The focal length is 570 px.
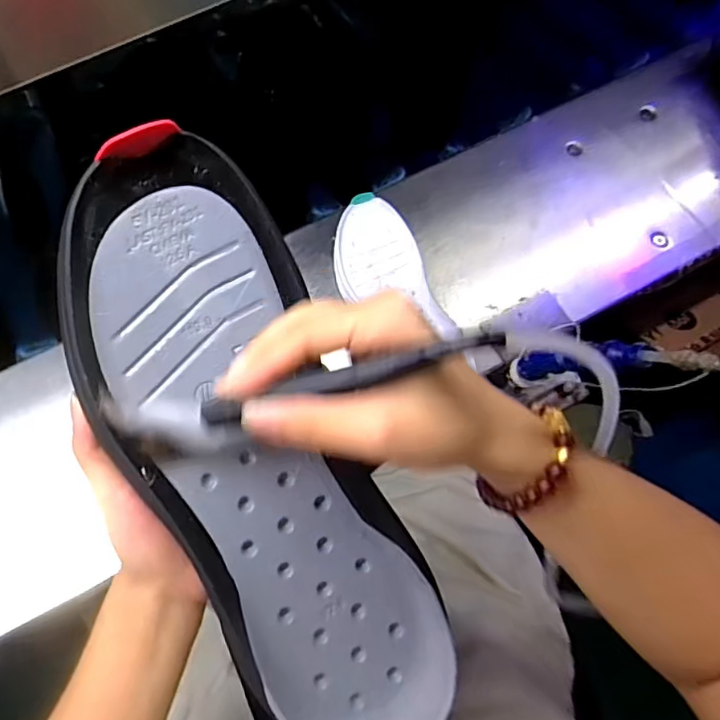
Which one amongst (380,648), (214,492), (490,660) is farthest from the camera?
(490,660)

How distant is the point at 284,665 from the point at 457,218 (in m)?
0.48

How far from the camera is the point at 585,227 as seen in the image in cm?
65.0

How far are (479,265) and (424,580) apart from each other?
1.300ft

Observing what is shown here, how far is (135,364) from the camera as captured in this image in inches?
10.45

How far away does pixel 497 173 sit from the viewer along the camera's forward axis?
2.155ft

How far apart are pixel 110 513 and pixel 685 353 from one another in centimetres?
40.2

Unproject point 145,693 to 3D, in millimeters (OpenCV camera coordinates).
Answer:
(-110, 168, 287)

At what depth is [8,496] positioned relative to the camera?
533mm

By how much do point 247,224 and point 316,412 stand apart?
111 millimetres

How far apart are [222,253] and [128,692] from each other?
0.742ft

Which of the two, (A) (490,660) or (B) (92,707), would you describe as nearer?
(B) (92,707)

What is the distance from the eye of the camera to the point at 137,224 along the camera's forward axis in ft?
0.83

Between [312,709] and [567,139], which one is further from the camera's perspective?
[567,139]

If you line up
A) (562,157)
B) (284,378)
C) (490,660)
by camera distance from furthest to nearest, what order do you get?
(562,157)
(490,660)
(284,378)

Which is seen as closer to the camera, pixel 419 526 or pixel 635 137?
pixel 419 526

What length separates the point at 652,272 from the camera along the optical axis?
64.5 cm

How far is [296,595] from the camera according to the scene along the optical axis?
299 mm

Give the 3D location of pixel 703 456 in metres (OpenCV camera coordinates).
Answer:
(0.453, 0.124, 0.873)

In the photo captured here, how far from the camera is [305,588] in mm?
301

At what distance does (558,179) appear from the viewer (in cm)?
66.1

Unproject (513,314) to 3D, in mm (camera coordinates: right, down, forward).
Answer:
(152, -50, 614)

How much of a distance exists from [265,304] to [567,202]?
477mm
